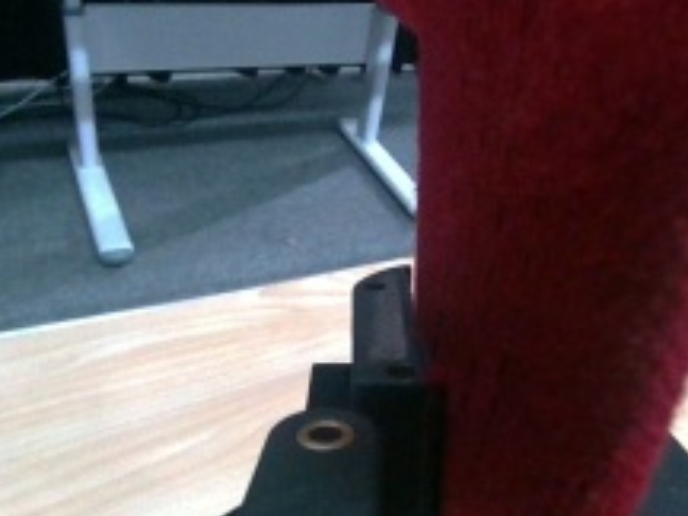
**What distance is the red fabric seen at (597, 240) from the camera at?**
5.4 cm

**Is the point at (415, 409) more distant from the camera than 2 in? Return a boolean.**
True

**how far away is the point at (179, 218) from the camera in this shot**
161.4 cm

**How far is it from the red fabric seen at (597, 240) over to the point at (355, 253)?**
154.0 cm

